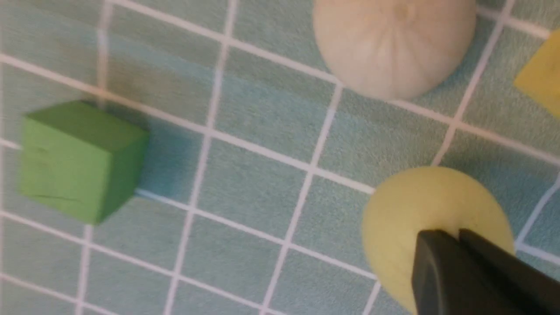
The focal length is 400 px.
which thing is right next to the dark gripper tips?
the pale yellow rounded thing

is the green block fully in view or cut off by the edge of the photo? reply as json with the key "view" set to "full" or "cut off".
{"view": "full"}

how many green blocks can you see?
one

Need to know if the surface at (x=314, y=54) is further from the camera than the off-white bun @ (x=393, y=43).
yes

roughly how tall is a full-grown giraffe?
about 5 metres

